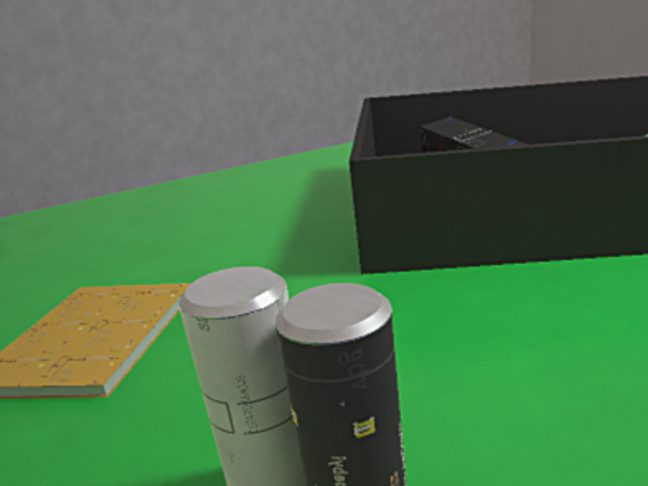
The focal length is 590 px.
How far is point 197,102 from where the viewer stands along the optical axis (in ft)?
9.11

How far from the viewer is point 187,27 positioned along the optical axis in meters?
2.68

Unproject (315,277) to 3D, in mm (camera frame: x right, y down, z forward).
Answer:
(-7, 37, 627)

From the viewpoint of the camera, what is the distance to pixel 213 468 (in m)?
0.37

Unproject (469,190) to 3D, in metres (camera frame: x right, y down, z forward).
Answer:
(0.143, -0.051, 0.574)

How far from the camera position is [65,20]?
2437 millimetres

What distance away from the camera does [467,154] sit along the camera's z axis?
0.56 meters

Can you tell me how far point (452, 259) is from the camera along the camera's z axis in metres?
0.60

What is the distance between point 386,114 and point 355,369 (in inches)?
29.18

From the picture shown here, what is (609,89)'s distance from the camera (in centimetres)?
89.1

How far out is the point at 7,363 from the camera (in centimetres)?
51.4
